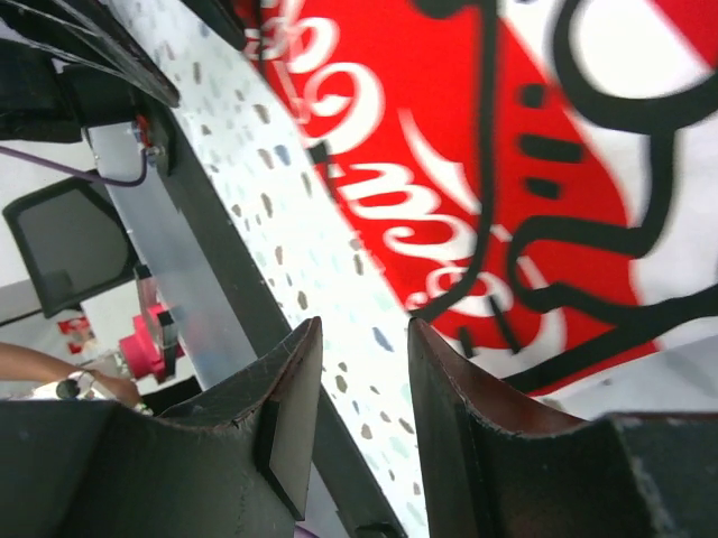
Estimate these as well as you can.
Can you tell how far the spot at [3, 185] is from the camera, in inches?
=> 63.3 inches
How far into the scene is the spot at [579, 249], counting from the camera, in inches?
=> 4.8 inches
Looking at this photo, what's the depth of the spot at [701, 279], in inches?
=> 4.0 inches
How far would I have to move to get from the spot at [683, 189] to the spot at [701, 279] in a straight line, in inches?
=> 0.9 inches
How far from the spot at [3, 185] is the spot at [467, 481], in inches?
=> 82.3 inches
